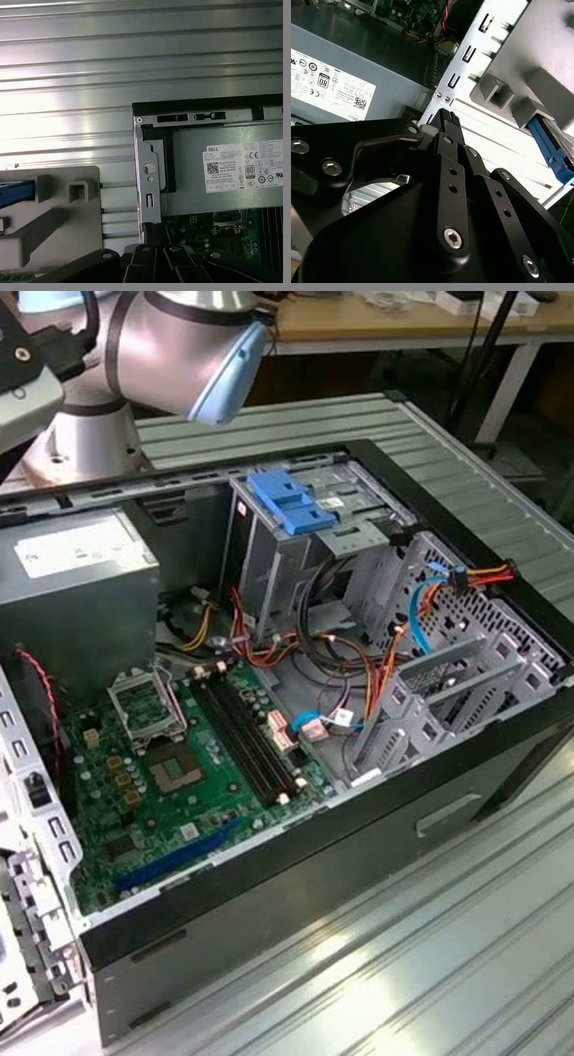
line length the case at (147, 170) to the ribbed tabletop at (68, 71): 255 millimetres
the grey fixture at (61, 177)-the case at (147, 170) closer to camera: the case
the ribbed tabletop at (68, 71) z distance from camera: 374 millimetres
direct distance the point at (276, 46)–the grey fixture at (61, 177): 408 millimetres
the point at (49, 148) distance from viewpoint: 366 millimetres
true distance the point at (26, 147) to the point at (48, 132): 42 millimetres
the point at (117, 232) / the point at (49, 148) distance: 170 millimetres
